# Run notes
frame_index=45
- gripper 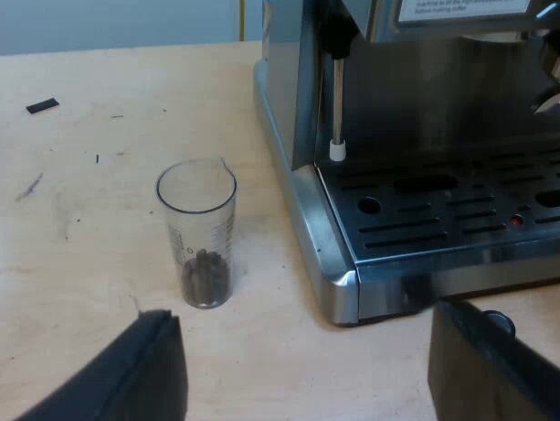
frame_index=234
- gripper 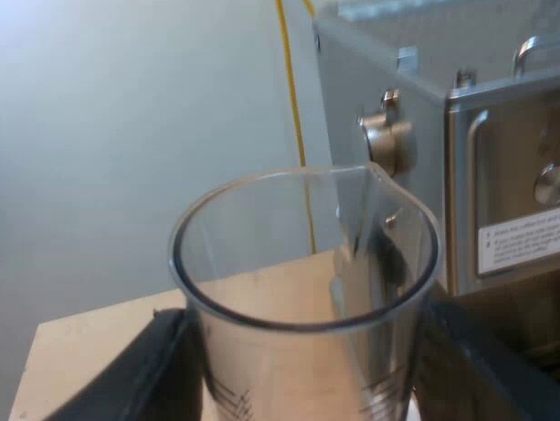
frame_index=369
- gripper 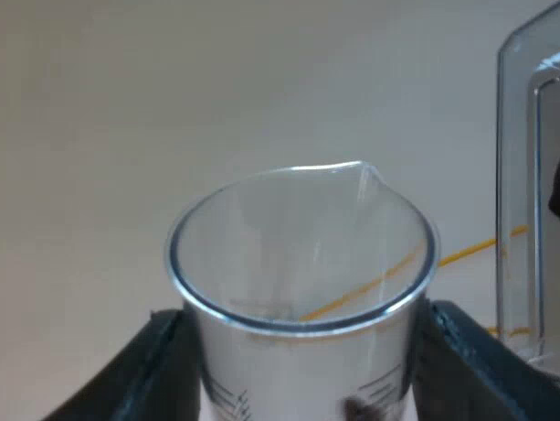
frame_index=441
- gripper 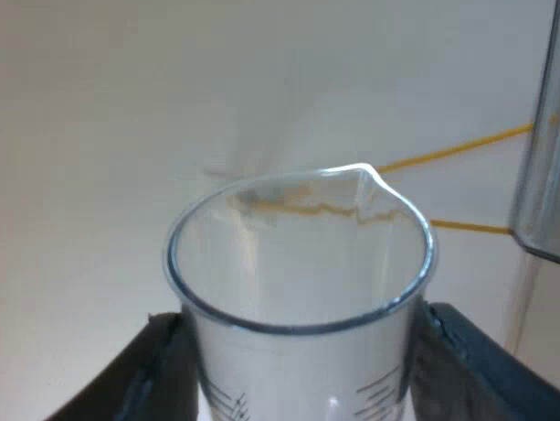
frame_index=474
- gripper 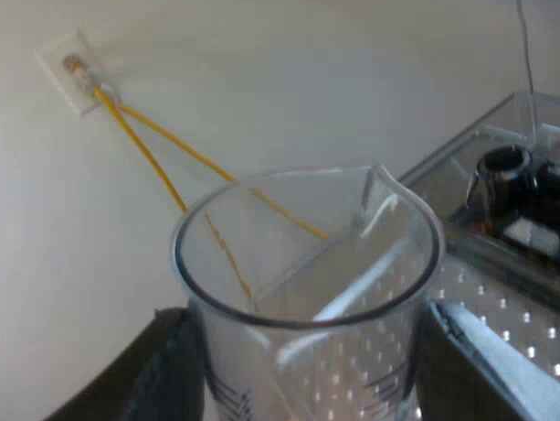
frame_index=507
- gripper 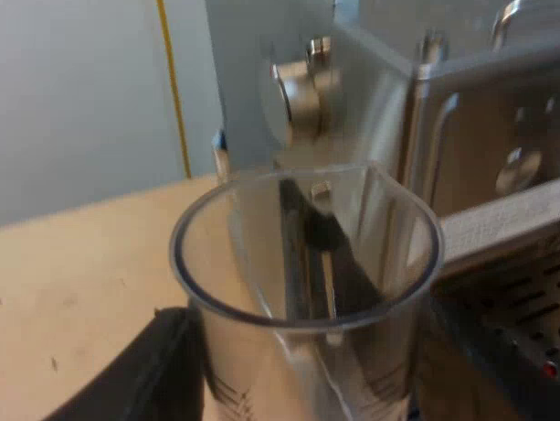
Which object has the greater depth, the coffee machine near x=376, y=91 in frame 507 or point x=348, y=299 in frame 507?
The coffee machine near x=376, y=91 in frame 507.
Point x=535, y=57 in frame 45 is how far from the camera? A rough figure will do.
445mm.
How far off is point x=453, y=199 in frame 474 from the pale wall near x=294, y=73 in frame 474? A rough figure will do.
776mm.
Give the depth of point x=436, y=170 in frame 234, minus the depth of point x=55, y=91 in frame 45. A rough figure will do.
-366mm.
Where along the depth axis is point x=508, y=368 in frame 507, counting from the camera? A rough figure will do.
85mm.
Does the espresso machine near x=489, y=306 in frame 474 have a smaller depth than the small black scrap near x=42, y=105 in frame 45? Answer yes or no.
Yes.
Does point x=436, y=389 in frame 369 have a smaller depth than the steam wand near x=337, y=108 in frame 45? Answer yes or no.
Yes.
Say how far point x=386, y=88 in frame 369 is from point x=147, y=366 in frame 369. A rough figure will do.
759mm.
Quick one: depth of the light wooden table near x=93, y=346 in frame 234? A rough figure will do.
639mm.
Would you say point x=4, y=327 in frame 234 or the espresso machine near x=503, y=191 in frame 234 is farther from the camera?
Point x=4, y=327 in frame 234.
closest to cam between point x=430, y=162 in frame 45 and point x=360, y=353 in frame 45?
Point x=360, y=353 in frame 45.
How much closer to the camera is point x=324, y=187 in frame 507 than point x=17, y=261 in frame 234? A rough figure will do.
991mm.
